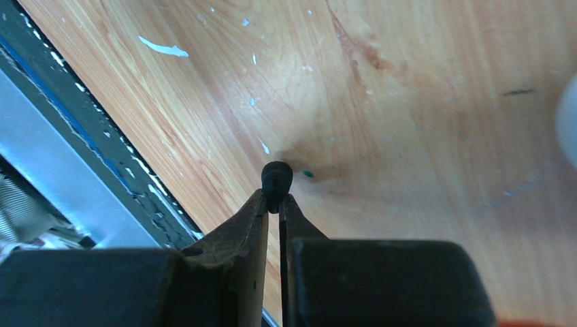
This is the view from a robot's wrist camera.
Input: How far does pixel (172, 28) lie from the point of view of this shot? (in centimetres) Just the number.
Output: 13.3
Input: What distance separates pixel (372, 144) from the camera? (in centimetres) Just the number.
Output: 11.5
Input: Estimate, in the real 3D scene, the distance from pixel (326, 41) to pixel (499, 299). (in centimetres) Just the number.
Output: 13.4
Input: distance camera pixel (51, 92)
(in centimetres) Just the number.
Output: 25.7
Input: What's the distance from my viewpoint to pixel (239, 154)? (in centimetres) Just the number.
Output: 16.6
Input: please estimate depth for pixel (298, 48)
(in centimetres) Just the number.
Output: 10.7
